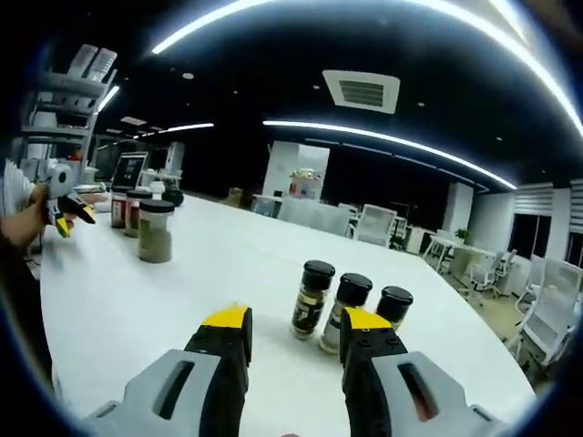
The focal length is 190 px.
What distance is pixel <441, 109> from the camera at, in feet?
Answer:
roughly 5.7 ft
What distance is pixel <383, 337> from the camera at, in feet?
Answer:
roughly 0.2 ft
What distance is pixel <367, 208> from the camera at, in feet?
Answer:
roughly 7.0 ft
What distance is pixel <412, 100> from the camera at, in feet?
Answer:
roughly 6.1 ft
